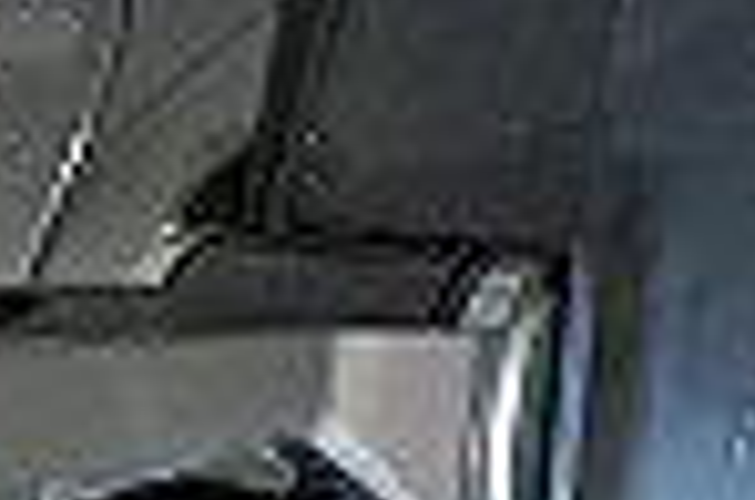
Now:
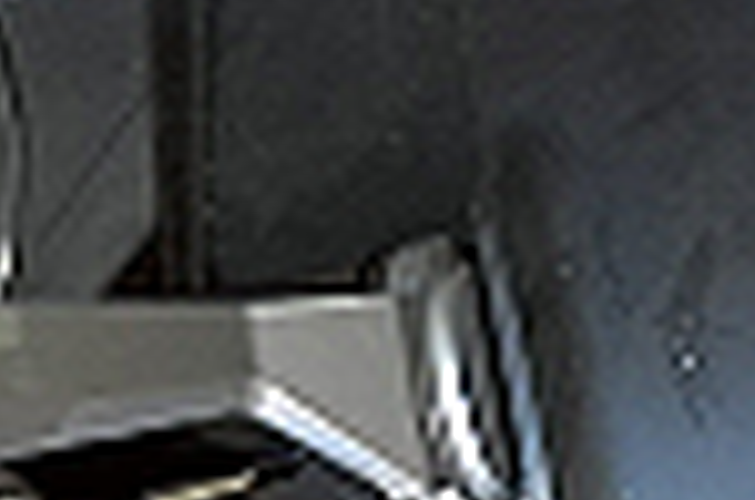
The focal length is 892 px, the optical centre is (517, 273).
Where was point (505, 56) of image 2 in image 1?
[653, 83]
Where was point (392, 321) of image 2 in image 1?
[467, 358]
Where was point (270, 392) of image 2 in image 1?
[335, 432]
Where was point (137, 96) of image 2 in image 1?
[268, 0]
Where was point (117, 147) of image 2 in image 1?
[234, 47]
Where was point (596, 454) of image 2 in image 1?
out of view
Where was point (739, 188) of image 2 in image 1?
out of view
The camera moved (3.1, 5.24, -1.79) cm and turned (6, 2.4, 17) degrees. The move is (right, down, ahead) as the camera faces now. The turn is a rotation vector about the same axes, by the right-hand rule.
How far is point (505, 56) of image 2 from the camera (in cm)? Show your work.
Same point in image 1: (653, 83)
Lens distortion: small
With the camera's turn undone = (653, 83) rotated by (-6, -2.4, -17) degrees = (567, 153)
Parallax in y = 153 - 56 = 97 px
Pixels from centre = 153 - 273 = -120 px
Depth = (focal length × move down - pixels from centre × move ahead) / parallax = (892 × 5.24 - (-120) × (-1.79)) / 97 = (4674.08 - 214.8) / 97 = 4459.28 / 97 = 46.0 cm
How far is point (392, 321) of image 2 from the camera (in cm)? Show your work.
Same point in image 1: (467, 358)
Lens distortion: small
With the camera's turn undone = (467, 358) rotated by (-6, -2.4, -17) degrees = (470, 469)
Parallax in y = 469 - 321 = 148 px
Pixels from centre = 469 - 273 = 196 px
Depth = (focal length × move down - pixels from centre × move ahead) / parallax = (892 × 5.24 - 196 × (-1.79)) / 148 = (4674.08 - (-350.84)) / 148 = 5024.92 / 148 = 34.0 cm
